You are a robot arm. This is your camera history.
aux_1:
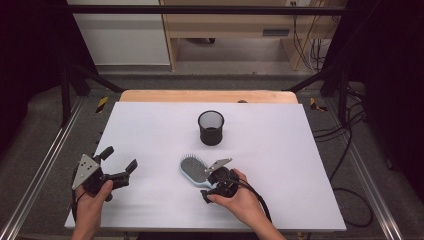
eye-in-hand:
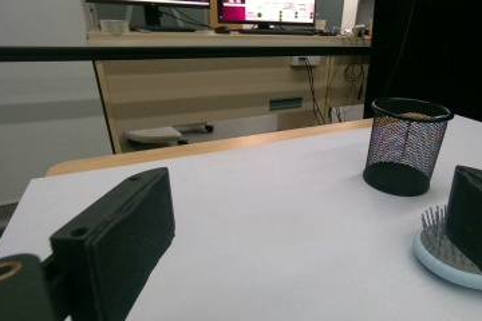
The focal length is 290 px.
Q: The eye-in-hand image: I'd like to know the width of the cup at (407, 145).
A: 7.7 cm
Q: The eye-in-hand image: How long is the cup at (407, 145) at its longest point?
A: 12.6 cm
